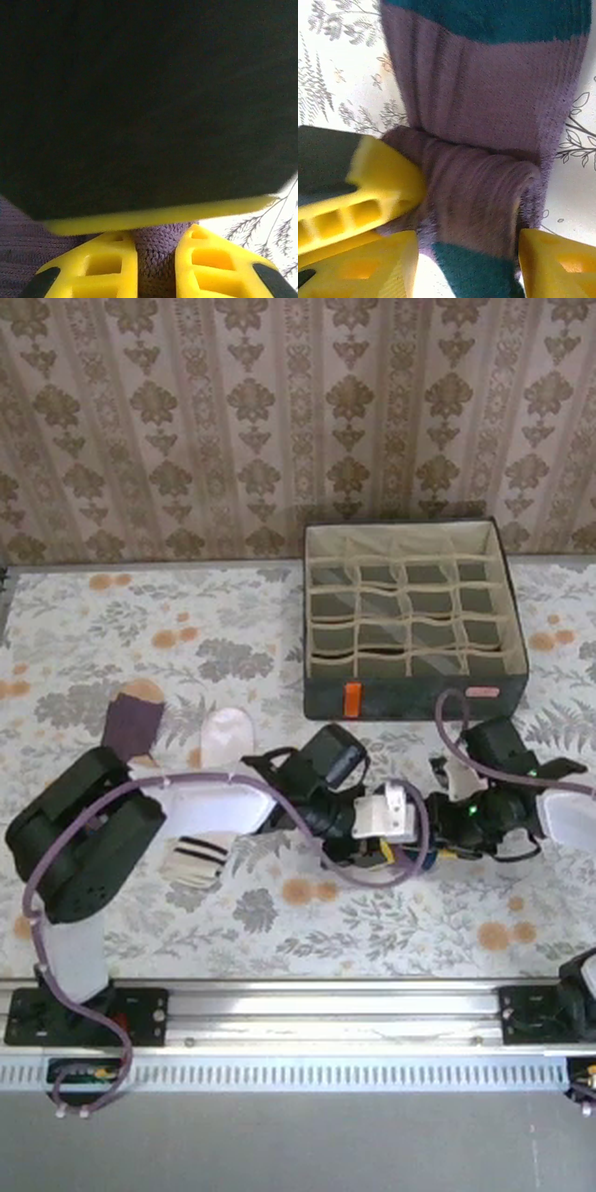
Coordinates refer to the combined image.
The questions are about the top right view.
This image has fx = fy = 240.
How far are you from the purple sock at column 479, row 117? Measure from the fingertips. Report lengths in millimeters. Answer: Roughly 52 mm.
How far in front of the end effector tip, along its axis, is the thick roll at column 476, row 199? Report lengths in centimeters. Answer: It's 0.7 cm.
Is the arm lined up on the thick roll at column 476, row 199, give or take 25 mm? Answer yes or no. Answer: Yes.
